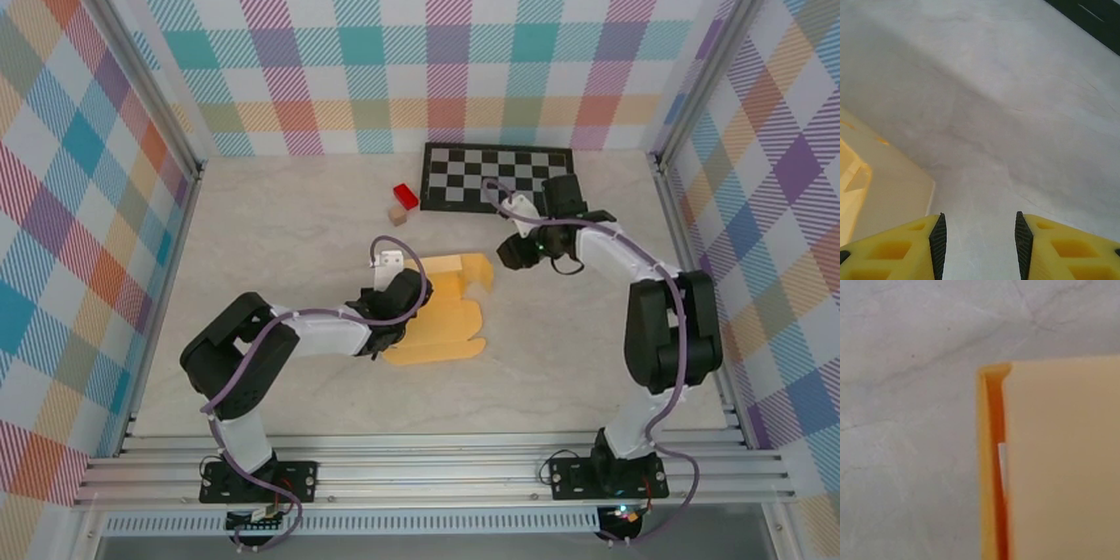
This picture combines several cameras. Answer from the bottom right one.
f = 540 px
Q: distance from camera to the spot at <965, 438> (m)? No need to be exact.
A: 0.17
Q: What is the depth value of the spot at <1098, 321> (m)? No need to be exact.
A: 0.18
Q: How far from the camera would you say the spot at <913, 417> is (m)? No need to be exact.
A: 0.17
Q: How far is the spot at <1104, 292> from me, looking through this camera (m)? No need to be exact.
A: 0.19
